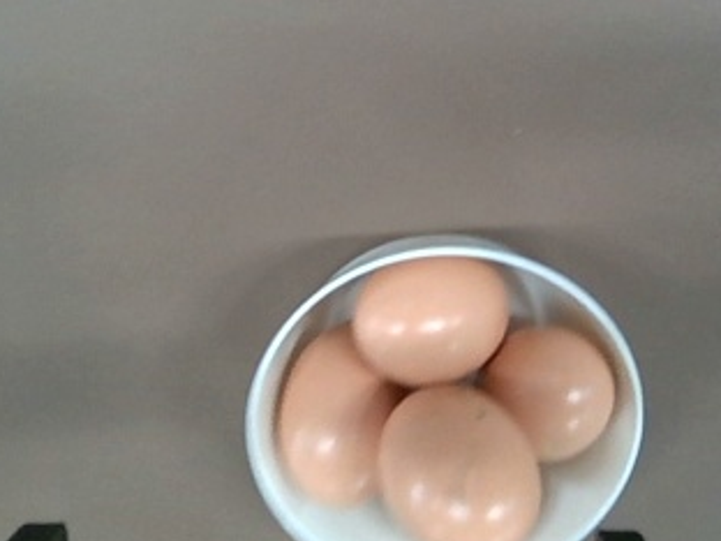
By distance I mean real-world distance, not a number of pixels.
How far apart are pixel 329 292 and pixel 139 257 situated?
2.60 inches

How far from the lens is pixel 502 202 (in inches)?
11.52

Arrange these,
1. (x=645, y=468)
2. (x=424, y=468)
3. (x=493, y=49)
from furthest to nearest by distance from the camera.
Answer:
1. (x=645, y=468)
2. (x=493, y=49)
3. (x=424, y=468)

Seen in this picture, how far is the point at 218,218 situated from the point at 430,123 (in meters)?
0.08

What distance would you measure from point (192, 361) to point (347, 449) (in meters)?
0.07

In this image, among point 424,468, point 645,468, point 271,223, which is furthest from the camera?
point 645,468

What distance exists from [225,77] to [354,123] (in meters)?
0.04

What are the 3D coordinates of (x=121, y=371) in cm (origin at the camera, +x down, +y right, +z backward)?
(3.5, -8.4, -31.9)

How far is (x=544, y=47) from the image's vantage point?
27.4cm

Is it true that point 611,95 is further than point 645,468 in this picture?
No

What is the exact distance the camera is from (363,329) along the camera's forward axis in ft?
0.85

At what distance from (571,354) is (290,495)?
97 millimetres

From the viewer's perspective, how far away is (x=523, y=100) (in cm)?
28.0

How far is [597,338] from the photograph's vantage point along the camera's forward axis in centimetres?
28.1

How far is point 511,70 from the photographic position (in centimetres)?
27.7

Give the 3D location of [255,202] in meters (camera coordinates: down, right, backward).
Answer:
(-0.023, -0.034, -0.295)

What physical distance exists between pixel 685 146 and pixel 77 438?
0.23m

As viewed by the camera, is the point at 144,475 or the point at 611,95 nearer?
the point at 611,95

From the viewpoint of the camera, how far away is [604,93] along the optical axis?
0.914 feet

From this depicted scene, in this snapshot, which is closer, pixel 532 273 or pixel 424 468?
pixel 424 468

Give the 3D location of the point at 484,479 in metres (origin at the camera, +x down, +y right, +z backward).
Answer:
(0.056, 0.033, -0.242)

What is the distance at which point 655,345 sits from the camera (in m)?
0.31

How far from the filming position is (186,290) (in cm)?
30.7
